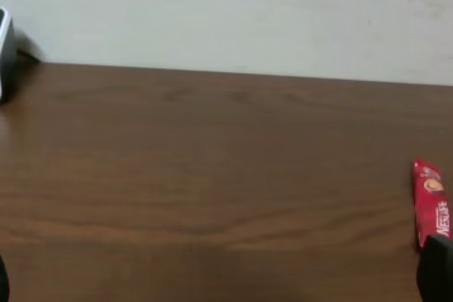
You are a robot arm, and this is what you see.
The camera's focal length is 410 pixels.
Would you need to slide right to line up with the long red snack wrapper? Yes.
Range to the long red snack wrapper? 35.8 centimeters.
